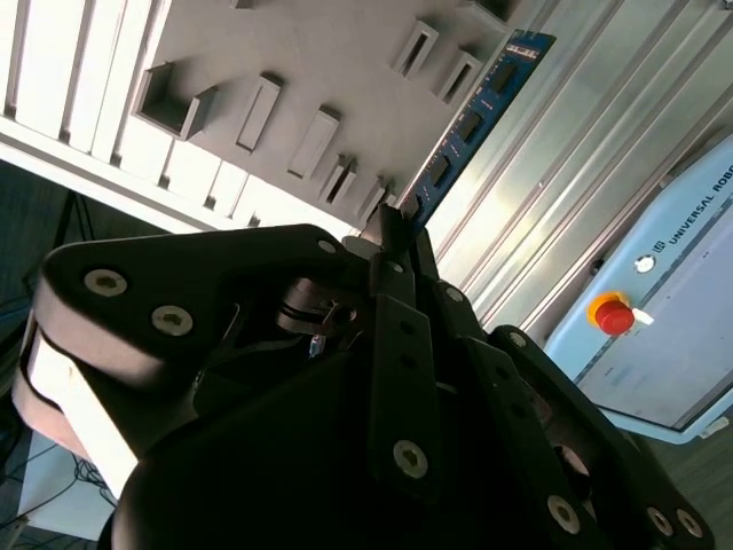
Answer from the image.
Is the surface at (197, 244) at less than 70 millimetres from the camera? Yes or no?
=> no
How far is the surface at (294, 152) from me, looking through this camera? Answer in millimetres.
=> About 351 millimetres from the camera.
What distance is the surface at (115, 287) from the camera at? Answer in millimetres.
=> 74 millimetres.
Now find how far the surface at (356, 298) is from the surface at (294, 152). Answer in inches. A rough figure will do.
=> It's about 10 inches.
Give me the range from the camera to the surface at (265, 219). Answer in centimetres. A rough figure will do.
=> About 39 centimetres.
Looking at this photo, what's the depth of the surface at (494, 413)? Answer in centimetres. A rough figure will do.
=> The camera is 9 centimetres from the surface at (494, 413).
